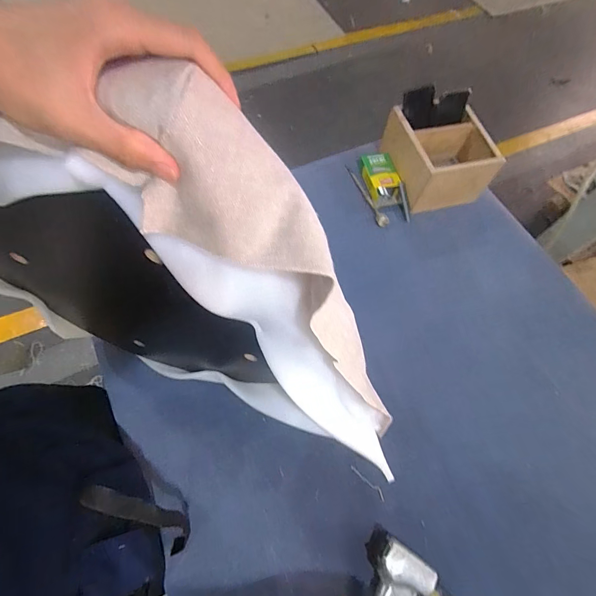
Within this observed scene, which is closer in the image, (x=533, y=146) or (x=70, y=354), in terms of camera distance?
(x=70, y=354)

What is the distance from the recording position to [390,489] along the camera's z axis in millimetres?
595

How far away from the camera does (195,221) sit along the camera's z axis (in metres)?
0.232

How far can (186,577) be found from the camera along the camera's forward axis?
527mm

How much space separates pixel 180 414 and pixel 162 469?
92 millimetres

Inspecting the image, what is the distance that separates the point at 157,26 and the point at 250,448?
0.606 metres

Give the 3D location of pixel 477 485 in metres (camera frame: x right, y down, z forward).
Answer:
(0.305, 0.318, 0.589)

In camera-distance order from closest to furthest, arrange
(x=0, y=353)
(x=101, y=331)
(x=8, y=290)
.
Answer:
(x=8, y=290) < (x=101, y=331) < (x=0, y=353)

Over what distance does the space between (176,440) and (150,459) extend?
0.049m

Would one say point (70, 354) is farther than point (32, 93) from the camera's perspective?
Yes

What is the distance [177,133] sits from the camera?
197 mm

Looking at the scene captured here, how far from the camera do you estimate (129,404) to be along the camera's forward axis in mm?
624

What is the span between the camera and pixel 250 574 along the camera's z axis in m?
0.534

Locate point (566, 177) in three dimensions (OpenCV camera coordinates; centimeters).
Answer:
(140.9, -63.0, 181.9)

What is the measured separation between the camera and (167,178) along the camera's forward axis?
0.218 m

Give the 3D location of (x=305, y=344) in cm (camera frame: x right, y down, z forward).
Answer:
(0.8, 5.2, 39.1)

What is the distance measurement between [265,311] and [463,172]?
64.0 cm

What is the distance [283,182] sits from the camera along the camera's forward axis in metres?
0.248

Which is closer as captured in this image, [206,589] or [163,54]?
[163,54]

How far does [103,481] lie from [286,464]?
29.2 cm

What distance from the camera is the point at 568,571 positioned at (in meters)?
0.579

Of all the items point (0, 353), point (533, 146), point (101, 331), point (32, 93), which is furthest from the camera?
point (533, 146)

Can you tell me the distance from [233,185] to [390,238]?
0.636 m
